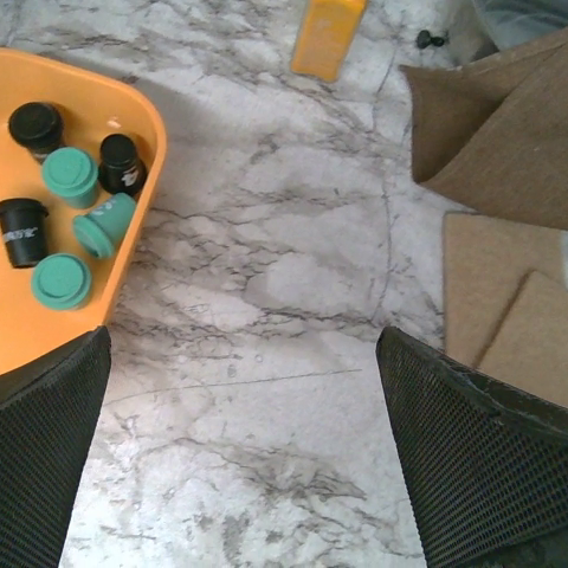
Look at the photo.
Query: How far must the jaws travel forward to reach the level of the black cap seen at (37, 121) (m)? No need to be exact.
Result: Around 0.21 m to go.
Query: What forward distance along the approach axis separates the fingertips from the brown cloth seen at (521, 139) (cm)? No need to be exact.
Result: Approximately 21 cm.
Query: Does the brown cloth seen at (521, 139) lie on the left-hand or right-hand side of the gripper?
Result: From what I can see, right.
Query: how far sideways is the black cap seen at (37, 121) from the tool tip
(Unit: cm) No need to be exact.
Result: Best guess: 14 cm left.
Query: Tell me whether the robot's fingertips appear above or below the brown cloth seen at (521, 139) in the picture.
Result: In the picture, the robot's fingertips are below the brown cloth seen at (521, 139).
